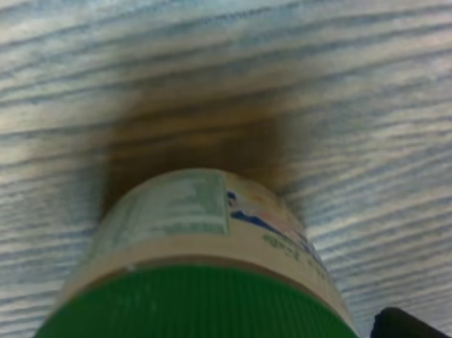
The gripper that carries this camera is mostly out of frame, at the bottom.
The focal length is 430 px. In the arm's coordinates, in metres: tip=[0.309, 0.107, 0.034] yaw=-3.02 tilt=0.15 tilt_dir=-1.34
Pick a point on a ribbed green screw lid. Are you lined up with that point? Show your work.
Ribbed green screw lid: pixel (186, 337)
Where the gripper would land: (182, 246)
Offset right in the image ≈ 0.002 m
Offset up in the image ≈ 0.021 m, after correcting for the viewing angle (in raw pixels, the point is below the landing spot)
Image right, in the arm's axes = (cos(yaw), sin(yaw)) = (cos(-3.02), sin(-3.02)) = (-0.993, -0.121)
Image up, in the arm's axes = (-sin(yaw), cos(yaw)) = (0.121, -0.993)
Move = offset right × image right + offset up × image up = 0.002 × (-0.993, -0.121) + 0.021 × (0.121, -0.993) = (0.001, -0.021) m
New position = tip + move = (0.309, 0.107) + (0.001, -0.021) = (0.310, 0.086) m
Length of the move = √(0.001² + (-0.021)²) = 0.021 m
Lined up (within 0.02 m)? 0.021 ≥ 0.02, so no
